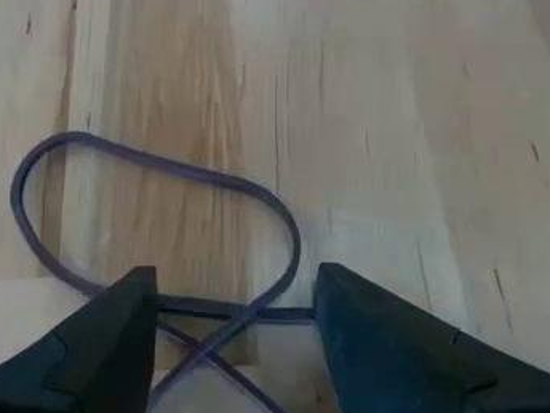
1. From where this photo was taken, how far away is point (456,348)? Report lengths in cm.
about 7.4cm
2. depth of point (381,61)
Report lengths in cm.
about 12.3cm
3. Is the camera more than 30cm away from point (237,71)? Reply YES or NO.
NO
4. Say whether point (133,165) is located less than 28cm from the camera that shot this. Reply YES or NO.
YES
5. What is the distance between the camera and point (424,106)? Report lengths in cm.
about 11.9cm
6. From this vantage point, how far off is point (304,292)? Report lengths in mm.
about 105mm
